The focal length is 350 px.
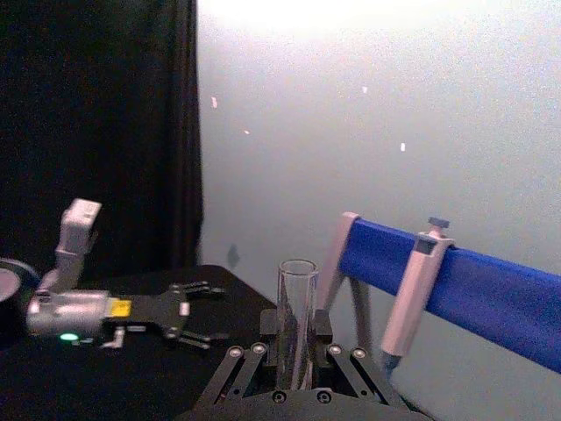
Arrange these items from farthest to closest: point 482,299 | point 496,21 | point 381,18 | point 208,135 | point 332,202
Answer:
point 208,135 → point 332,202 → point 381,18 → point 496,21 → point 482,299

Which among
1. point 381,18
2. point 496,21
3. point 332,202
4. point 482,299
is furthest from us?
point 332,202

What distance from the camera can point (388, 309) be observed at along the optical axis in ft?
1.747

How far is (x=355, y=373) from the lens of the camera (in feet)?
0.405

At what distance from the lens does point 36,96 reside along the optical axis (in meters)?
0.808

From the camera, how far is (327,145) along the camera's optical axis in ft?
2.012

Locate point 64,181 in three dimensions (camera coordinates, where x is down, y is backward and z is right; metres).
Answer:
(-0.076, -0.874, -0.547)

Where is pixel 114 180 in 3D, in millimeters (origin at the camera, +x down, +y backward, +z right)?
(-84, -944, -451)

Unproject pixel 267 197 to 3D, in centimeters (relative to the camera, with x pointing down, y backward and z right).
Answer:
(-2.9, -77.7, -2.4)

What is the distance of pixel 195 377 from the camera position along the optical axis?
1.697ft

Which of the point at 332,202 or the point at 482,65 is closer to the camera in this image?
the point at 482,65

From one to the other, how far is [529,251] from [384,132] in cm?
24.2

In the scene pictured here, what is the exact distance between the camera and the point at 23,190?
0.831 metres

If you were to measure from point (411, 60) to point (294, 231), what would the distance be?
0.372m

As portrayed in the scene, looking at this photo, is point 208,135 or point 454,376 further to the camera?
point 208,135

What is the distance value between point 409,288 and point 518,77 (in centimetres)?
25.7

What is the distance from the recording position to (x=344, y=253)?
431 millimetres

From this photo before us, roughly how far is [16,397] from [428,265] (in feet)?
1.784

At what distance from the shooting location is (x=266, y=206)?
2.568ft

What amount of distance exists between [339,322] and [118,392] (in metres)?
0.364

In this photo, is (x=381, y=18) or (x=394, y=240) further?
(x=381, y=18)

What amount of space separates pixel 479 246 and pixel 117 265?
36.41 inches

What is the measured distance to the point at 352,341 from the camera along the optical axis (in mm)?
592
